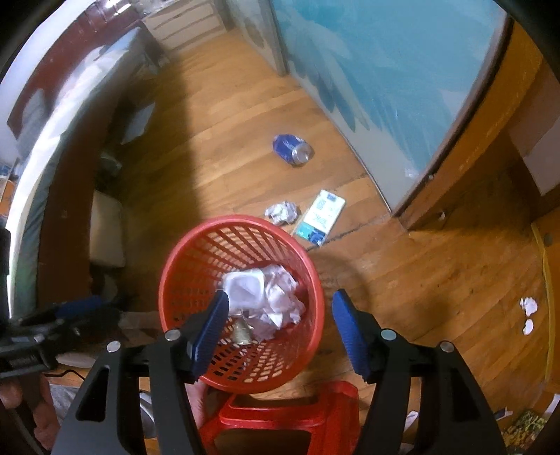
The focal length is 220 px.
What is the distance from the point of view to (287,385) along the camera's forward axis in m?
0.467

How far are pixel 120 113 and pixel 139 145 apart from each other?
54.3 cm

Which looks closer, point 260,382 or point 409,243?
point 260,382

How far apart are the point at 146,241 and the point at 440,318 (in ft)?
3.093

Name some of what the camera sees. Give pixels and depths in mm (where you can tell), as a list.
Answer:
- white yogurt cup (244, 286): 452 mm
- red mesh basket (196, 259)
- flat blue-white carton (320, 217): 547 mm
- bed (52, 139)
- red stool (315, 410): 339 mm
- blue glass wardrobe door (385, 70)

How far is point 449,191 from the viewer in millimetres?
283

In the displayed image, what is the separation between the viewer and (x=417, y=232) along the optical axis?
1.604 ft

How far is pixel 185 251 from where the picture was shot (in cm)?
34.1

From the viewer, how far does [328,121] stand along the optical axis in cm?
62.1

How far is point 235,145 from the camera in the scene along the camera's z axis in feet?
2.189

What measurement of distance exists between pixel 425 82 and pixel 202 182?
2.151ft

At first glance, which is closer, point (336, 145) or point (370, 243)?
point (370, 243)

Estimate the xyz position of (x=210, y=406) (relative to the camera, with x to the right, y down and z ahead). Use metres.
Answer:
(-0.167, 0.394, 0.377)

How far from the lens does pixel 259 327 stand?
1.530 ft

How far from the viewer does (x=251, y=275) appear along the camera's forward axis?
1.463ft

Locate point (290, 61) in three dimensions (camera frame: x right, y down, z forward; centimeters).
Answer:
(3.8, -68.6, 61.5)

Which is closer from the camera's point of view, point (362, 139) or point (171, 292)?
point (171, 292)

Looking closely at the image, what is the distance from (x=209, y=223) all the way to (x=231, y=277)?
6.71 inches
